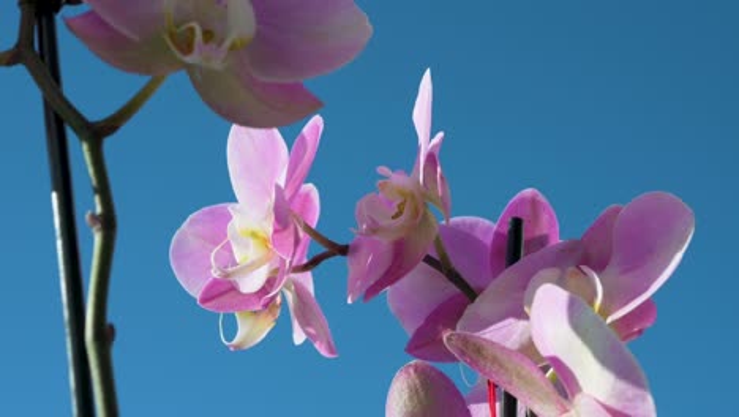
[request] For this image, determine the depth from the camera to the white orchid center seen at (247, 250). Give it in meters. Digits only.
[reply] 0.574
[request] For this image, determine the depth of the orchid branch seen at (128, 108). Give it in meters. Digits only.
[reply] 0.467
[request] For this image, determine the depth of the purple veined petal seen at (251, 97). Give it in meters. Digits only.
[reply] 0.504
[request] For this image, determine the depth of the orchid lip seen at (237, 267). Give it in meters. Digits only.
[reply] 0.566
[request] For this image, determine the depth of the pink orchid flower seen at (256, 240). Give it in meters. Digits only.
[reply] 0.568
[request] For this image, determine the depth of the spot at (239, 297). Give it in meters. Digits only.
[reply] 0.580
